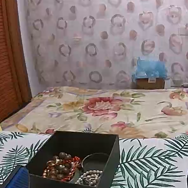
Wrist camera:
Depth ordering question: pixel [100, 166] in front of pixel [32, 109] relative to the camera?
yes
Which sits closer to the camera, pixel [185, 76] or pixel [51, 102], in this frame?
pixel [51, 102]
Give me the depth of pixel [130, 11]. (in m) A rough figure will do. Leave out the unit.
2.0
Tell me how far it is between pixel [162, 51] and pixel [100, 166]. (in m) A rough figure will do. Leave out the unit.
1.9
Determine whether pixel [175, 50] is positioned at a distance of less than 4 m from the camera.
yes
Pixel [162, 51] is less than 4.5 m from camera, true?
yes
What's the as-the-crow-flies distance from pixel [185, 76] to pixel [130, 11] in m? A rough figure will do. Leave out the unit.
0.9
